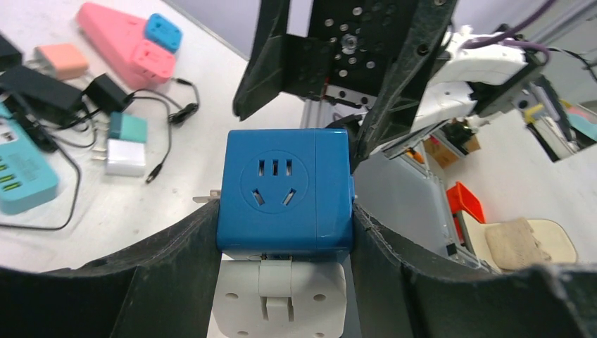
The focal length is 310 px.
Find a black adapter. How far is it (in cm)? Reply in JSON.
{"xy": [55, 98], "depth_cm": 35.2}
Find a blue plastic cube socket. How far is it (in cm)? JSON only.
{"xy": [286, 198], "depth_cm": 13.2}
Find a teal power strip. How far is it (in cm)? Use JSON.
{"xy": [27, 175], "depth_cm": 30.0}
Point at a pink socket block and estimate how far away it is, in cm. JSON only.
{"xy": [112, 28], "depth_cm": 45.1}
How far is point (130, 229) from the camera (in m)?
0.361
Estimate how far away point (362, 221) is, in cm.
11.6
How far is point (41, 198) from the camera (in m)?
0.310
